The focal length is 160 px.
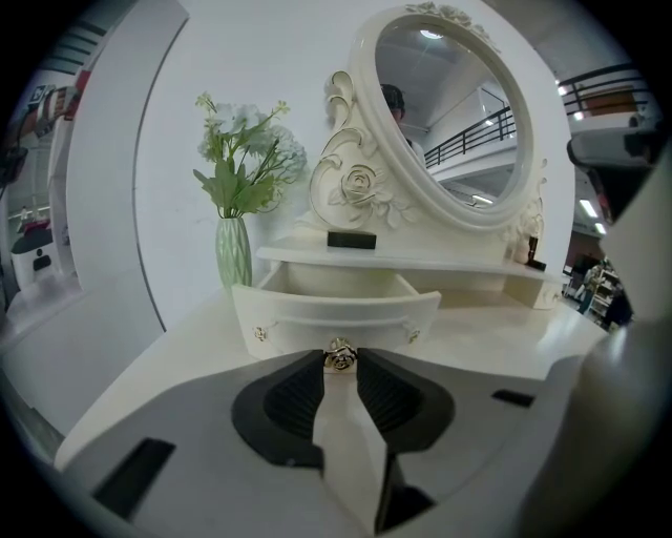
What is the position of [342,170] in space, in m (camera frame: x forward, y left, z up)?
(0.248, -0.010, 0.171)

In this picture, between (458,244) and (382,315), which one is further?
(458,244)

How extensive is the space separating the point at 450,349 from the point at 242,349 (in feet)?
0.771

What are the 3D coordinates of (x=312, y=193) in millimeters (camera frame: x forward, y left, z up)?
(254, 42, 130)

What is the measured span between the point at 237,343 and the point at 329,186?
0.264 metres

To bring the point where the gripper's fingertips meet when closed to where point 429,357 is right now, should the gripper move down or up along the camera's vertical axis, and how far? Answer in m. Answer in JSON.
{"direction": "down", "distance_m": 0.043}

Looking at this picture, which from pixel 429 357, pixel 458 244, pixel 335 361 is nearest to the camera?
pixel 335 361

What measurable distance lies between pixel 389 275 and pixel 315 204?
6.82 inches

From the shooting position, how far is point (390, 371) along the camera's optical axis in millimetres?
69

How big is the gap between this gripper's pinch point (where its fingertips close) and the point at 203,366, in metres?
0.145

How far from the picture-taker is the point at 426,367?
68 millimetres

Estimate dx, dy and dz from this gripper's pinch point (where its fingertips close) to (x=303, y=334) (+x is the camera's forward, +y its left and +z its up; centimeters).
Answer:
(0.2, 3.3, 0.5)

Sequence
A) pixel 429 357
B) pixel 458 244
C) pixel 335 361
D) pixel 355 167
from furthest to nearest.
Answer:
1. pixel 458 244
2. pixel 355 167
3. pixel 429 357
4. pixel 335 361

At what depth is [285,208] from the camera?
0.284m

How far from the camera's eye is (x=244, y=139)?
5.41 inches

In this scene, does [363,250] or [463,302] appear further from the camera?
[463,302]

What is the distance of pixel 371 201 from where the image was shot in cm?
25.9

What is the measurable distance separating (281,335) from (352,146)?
0.297 m

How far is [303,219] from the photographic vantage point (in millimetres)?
273

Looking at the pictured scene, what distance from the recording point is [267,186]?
18.9 centimetres

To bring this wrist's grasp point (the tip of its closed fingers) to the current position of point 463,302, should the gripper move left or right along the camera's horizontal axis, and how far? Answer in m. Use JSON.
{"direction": "right", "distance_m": 0.233}

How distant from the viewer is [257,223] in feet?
0.970

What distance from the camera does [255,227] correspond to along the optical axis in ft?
0.982

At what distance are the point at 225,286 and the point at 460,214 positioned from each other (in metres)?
0.438

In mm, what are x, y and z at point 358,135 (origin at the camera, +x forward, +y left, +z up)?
(218, -36, 227)

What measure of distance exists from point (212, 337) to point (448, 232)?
416 mm

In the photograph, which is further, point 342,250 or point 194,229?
point 194,229
